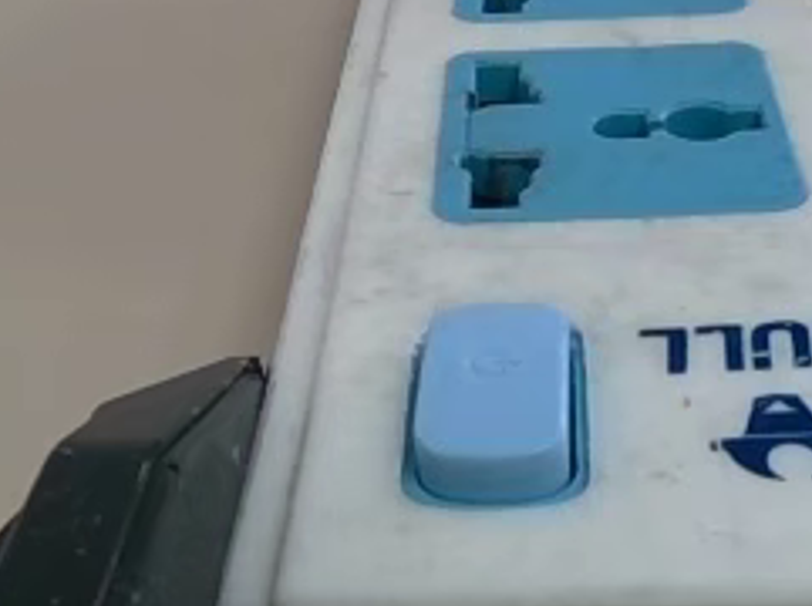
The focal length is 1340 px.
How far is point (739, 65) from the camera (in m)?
0.143
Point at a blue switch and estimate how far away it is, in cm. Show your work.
Pixel: (496, 388)
Endpoints: (412, 404), (581, 404)
Size in the image = 581 - 412 = 169 px
Physical size ≈ 1.2 cm
Depth = focal length · physical size / size in the image = 1340 · 1.2 / 169 = 9.5 cm
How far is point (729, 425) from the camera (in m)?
0.094
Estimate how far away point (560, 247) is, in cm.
11.5
